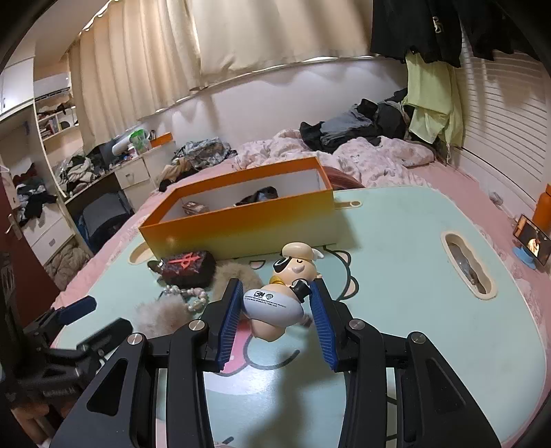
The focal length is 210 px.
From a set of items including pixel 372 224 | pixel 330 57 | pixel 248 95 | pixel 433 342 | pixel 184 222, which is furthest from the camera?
pixel 248 95

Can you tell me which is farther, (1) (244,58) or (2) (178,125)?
(2) (178,125)

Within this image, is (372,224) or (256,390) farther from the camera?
(372,224)

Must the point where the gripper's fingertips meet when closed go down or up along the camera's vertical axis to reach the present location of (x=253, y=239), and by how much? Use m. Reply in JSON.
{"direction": "up", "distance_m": 0.028}

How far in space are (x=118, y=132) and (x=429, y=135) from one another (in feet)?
7.687

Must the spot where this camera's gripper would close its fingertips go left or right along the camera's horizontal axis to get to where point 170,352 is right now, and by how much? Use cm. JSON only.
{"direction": "left", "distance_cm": 3.7}

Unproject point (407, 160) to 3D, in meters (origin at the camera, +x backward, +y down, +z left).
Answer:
(-0.768, -0.314, -0.592)

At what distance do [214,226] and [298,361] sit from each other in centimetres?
15.5

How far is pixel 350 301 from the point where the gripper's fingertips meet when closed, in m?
0.076

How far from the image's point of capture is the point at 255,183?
12.66 inches

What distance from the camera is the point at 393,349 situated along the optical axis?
0.062 meters

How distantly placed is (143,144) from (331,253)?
157.8 cm

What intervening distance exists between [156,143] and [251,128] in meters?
0.747

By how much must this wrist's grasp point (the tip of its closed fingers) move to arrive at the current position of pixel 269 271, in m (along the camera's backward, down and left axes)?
(-0.090, 0.005, 0.006)

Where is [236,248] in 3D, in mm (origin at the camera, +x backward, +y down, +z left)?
(-237, 19, 42)

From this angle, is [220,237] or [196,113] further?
[196,113]

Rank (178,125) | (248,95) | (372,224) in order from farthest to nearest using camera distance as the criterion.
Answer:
(178,125) > (248,95) > (372,224)

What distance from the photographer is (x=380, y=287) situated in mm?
167

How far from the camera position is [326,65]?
1.020 m

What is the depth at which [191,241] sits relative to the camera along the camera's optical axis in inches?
9.19

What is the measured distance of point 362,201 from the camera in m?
0.292

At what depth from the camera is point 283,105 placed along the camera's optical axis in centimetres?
124.4

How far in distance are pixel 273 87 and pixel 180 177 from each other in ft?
2.966

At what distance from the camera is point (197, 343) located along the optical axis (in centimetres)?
6.8

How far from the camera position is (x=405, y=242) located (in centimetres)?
20.3

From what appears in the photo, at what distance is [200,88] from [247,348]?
1.564 m

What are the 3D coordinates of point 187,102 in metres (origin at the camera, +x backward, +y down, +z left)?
(-1.316, -0.990, 0.668)
